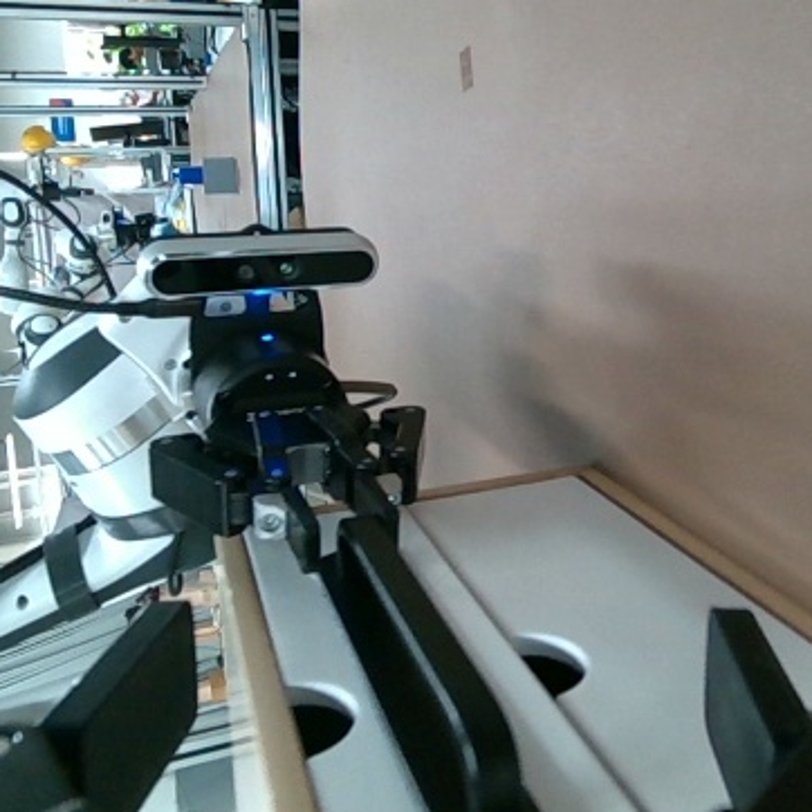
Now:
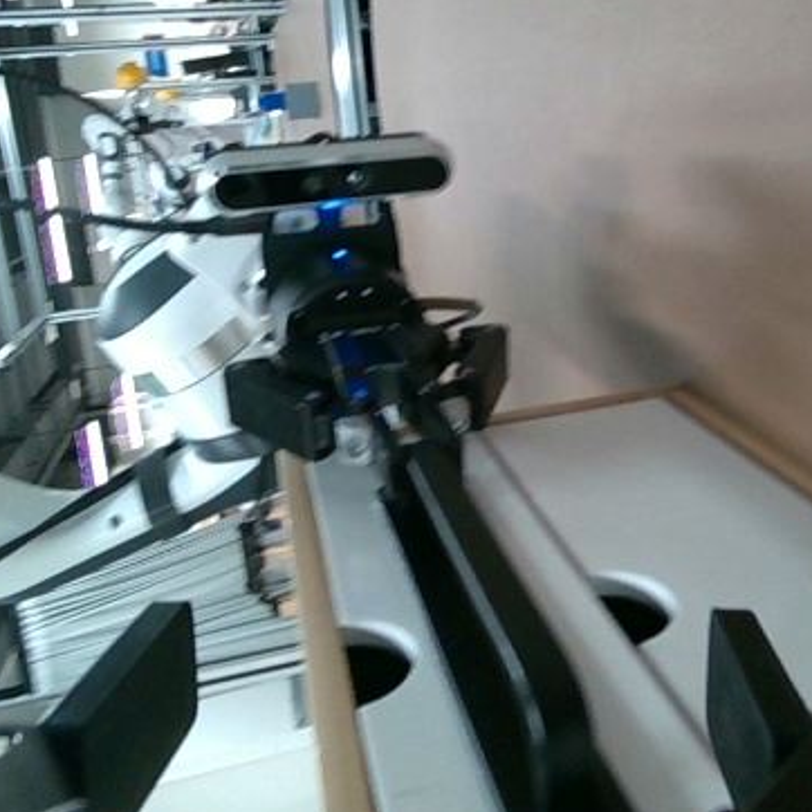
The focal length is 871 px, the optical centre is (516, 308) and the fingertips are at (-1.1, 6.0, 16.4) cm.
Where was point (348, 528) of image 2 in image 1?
[285, 597]
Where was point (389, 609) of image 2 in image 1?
[330, 670]
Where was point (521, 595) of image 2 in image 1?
[457, 650]
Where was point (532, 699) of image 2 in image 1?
[466, 738]
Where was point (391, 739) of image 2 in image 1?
[339, 784]
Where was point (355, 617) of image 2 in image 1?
[299, 678]
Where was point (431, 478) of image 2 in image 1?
[367, 548]
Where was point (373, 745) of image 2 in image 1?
[323, 790]
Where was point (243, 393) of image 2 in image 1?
[167, 470]
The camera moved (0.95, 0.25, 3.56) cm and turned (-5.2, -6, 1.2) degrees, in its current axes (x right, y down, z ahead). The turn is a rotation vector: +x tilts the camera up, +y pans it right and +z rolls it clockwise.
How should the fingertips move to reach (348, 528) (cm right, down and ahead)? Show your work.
In image 1: (285, 597)
Lens distortion: small
Without the rotation = (285, 597) rotated by (5.2, 6, -1.2) degrees = (390, 510)
Disparity in x = 390 - 348 = 42 px
Pixels from centre = 390 - 516 = -126 px
Depth = (focal length * move right - pixels from centre * move ahead) / disparity = (871 * 0.95 - (-126) * 3.56) / 42 = (827.45 - (-448.56)) / 42 = 1276.01 / 42 = 30.4 cm
Right of the camera = (x - centre x) * depth / focal length = (348 - 516) * 30.4 / 871 = -5.9 cm
Down from the camera = (y - centre y) * depth / focal length = (528 - 308) * 30.4 / 871 = 7.7 cm
From the fingertips = (right, down, depth) - fingertips = (-5.9, 7.7, 30.4) - (-1.1, 6.0, 16.4) = (-4.8, 1.7, 14.0) cm
Between the fingers? no
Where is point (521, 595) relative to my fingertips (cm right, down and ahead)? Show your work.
In image 1: (457, 650)
Lens distortion: small
Without the rotation = (457, 650) rotated by (5.2, 6, -1.2) degrees = (555, 561)
Disparity in x = 555 - 521 = 34 px
Pixels from centre = 555 - 516 = 39 px
Depth = (focal length * move right - pixels from centre * move ahead) / disparity = (871 * 0.95 - 39 * 3.56) / 34 = (827.45 - 138.84) / 34 = 688.61 / 34 = 20.3 cm
Right of the camera = (x - centre x) * depth / focal length = (521 - 516) * 20.3 / 871 = 0.1 cm
Down from the camera = (y - centre y) * depth / focal length = (595 - 308) * 20.3 / 871 = 6.7 cm
From the fingertips = (right, down, depth) - fingertips = (0.1, 6.7, 20.3) - (-1.1, 6.0, 16.4) = (1.2, 0.7, 3.9) cm
Between the fingers? no
